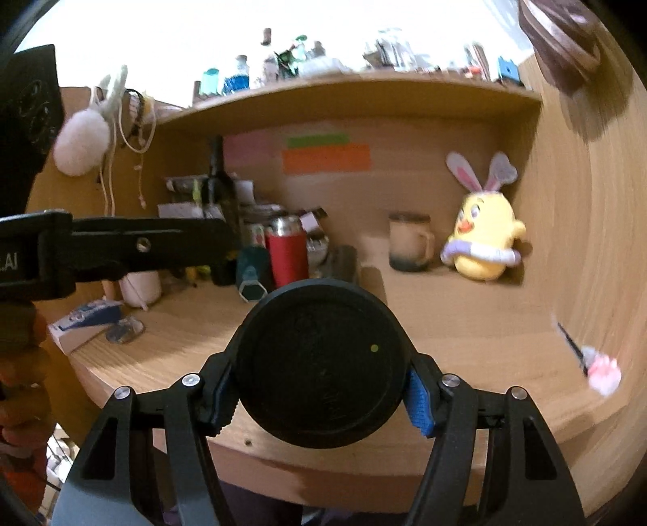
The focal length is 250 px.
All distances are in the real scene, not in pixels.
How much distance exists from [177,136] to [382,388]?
25.95 inches

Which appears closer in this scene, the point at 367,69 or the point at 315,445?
the point at 315,445

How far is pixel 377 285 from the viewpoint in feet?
1.482

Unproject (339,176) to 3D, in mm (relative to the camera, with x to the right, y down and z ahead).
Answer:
(48, -213, 549)

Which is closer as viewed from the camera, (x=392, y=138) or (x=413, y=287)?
(x=413, y=287)

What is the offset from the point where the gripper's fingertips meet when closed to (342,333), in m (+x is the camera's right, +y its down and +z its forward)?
(0.007, -0.014, -0.044)

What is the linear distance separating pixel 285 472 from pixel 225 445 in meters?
0.050

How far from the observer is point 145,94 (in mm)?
330

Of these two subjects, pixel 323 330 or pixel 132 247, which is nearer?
pixel 132 247

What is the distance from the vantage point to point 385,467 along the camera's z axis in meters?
0.126

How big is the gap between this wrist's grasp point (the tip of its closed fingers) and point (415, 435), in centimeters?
11.9

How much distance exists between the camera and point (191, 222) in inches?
3.21

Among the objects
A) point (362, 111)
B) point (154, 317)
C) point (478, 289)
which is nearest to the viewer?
point (154, 317)

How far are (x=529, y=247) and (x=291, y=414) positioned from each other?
0.499m

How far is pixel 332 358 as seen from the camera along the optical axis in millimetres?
85

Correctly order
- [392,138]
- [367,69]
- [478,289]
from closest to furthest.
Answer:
[367,69] < [478,289] < [392,138]

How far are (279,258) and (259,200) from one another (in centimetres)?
23.6

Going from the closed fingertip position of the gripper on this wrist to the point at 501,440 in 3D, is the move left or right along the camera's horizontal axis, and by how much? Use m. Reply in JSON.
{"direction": "right", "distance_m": 0.058}

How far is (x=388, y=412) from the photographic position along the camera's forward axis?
0.271ft

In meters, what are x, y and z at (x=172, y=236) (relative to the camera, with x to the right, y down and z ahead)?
(-0.050, -0.011, 0.074)

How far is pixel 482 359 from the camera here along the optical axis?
22.0cm

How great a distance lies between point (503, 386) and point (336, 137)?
1.831 feet

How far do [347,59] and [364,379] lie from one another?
648 millimetres

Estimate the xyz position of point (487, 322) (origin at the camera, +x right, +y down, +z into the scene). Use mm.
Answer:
(237, 75, 289)

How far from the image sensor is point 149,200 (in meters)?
0.448

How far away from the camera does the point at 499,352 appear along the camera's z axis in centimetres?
22.4

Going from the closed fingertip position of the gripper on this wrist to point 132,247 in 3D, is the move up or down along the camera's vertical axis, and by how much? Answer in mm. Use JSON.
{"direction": "up", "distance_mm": 43}
